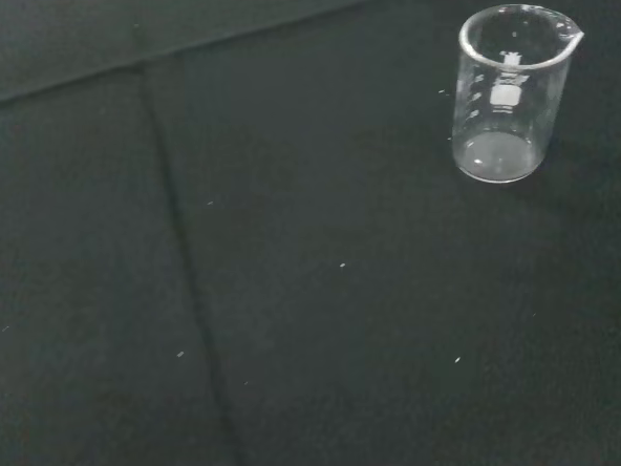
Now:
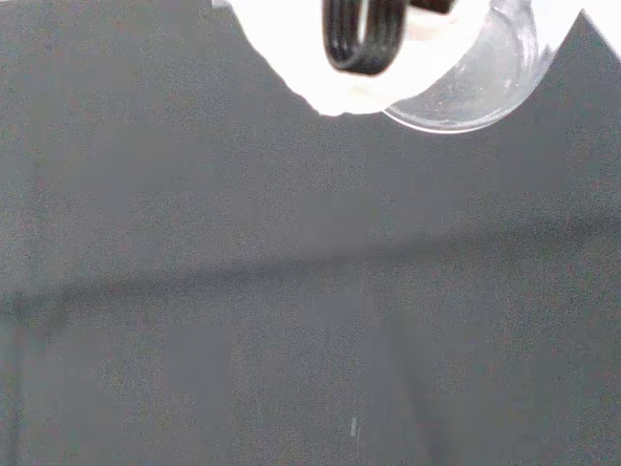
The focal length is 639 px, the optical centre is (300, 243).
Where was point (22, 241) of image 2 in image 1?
[129, 35]
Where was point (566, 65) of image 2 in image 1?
out of view
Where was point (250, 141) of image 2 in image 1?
out of view
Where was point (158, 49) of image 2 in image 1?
out of view
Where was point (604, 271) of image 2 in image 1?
out of view
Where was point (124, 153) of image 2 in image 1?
out of view
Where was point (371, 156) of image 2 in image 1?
out of view
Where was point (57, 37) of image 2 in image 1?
out of view
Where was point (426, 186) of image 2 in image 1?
out of view
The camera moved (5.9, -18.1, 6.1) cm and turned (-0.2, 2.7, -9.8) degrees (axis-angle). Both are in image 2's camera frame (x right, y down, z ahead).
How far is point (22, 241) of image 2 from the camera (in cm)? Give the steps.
Same point in image 1: (129, 35)
Lens distortion: small
With the camera's turn undone = (129, 35) rotated by (0.2, -2.7, 9.8) degrees = (135, 1)
Shift in y = 1 - 241 = -240 px
Pixels from centre = 1 - 243 = -242 px
Depth = (focal length × move down - pixels from centre × move ahead) / shift = (639 × (-18.1) - (-242) × 6.1) / (-240) = (-11565.9 - (-1476.2)) / (-240) = -10089.7 / (-240) = 42.0 cm
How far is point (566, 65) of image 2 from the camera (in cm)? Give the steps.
Same point in image 1: out of view, so can't triangulate
Depth ≈ 57.2 cm
